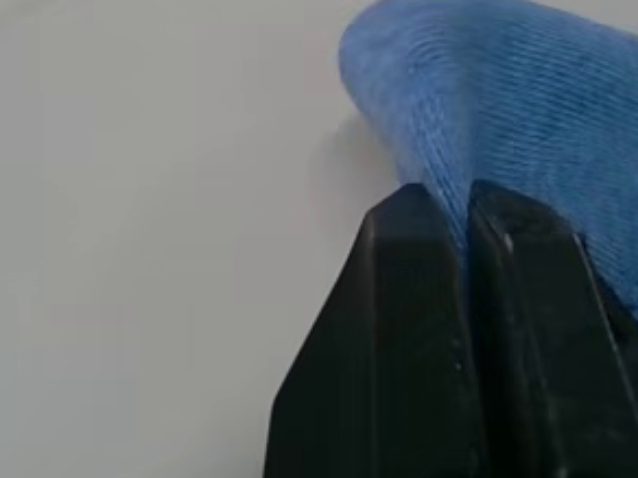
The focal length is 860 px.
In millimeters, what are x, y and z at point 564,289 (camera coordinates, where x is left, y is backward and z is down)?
(-20, -70, 4)

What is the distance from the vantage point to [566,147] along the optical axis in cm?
11.6

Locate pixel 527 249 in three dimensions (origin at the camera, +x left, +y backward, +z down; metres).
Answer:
(-0.018, -0.074, 0.001)

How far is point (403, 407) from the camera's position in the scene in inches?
2.47

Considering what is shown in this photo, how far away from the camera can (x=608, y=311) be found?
0.229 ft

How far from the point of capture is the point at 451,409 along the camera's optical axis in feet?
0.205

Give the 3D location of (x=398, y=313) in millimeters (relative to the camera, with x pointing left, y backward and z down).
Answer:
(-6, -70, 6)

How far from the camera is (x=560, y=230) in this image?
0.077 meters

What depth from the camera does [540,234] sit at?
0.076m

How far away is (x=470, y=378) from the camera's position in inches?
2.56

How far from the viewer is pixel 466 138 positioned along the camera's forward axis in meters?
0.108

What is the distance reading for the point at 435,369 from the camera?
2.57 inches
